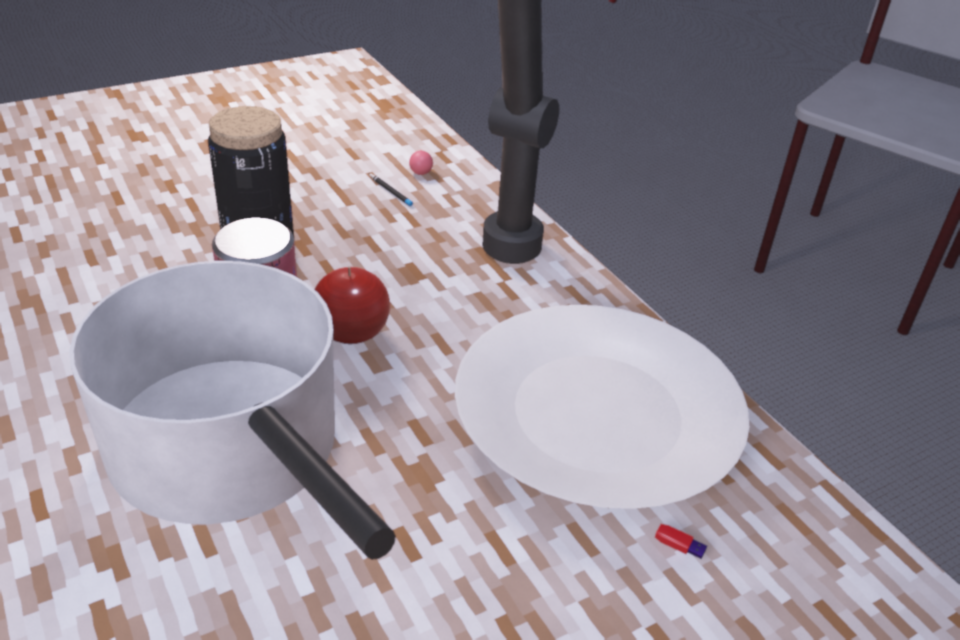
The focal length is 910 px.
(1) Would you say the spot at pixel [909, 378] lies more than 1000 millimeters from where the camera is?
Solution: Yes.
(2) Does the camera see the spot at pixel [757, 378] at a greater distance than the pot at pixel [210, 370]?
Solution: Yes.
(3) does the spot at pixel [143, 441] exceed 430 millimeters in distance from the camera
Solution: Yes.
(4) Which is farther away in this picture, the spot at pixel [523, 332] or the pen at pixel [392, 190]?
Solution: The pen at pixel [392, 190].
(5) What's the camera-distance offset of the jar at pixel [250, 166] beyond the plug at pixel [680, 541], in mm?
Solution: 197 millimeters.
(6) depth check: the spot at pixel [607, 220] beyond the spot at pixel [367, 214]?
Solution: Yes.
